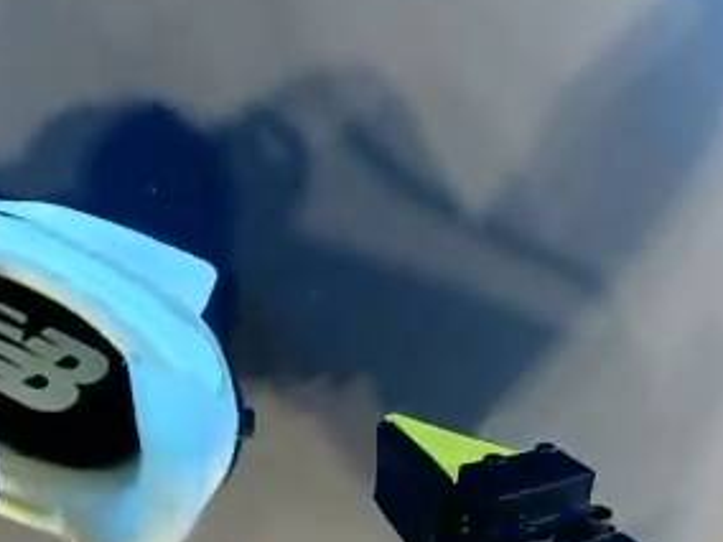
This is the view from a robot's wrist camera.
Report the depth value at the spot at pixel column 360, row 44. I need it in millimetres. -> 217 mm
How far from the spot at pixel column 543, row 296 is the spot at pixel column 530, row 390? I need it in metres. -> 0.049 m
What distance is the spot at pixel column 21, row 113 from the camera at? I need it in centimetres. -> 17.1 cm
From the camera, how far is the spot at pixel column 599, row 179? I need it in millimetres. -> 275 mm
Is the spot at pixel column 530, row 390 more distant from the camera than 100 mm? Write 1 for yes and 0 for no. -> 1
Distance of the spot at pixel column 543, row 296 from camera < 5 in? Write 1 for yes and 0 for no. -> 0
